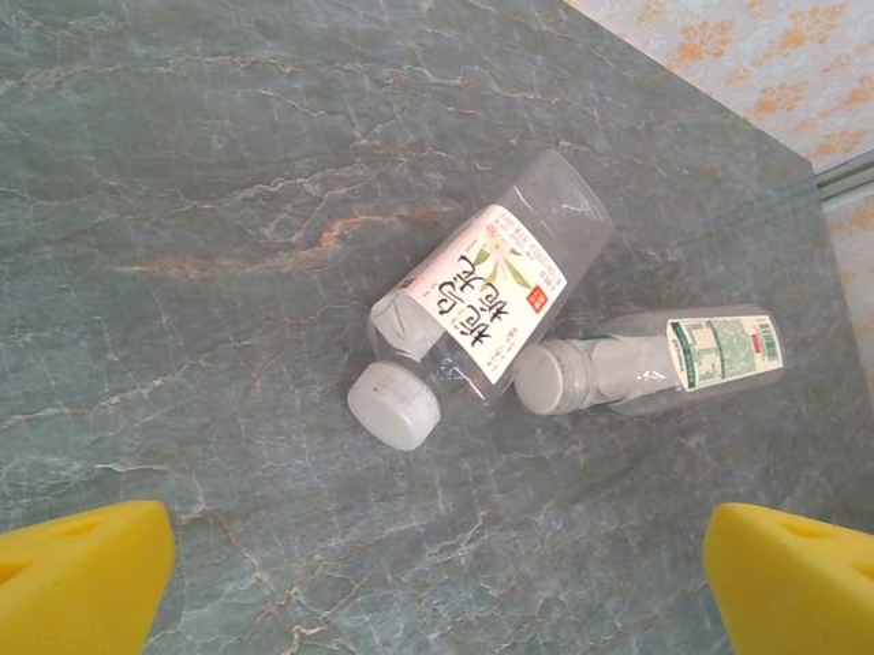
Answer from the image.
Is the distance from the gripper's pointing line to the white label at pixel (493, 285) at most 50 mm?
Answer: yes
Is the labelled bottle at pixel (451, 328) off the gripper's direction of travel by a distance of at most 20 mm?
Answer: no
